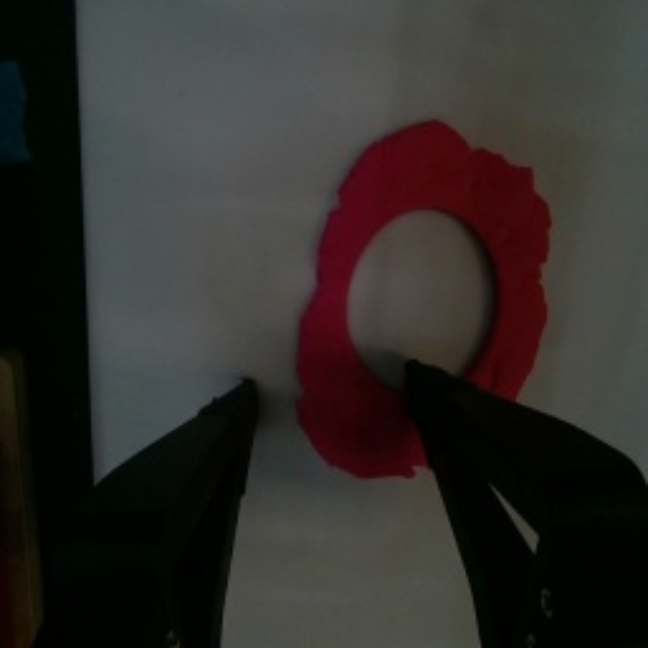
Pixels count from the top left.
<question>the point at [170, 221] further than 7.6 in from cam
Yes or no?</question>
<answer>no</answer>
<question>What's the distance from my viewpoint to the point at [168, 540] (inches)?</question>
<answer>2.9</answer>
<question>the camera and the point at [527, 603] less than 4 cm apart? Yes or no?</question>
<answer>no</answer>
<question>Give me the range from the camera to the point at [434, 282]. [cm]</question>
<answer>14.7</answer>
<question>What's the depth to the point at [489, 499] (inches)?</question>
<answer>4.5</answer>
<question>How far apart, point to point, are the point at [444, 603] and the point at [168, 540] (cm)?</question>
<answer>14.4</answer>
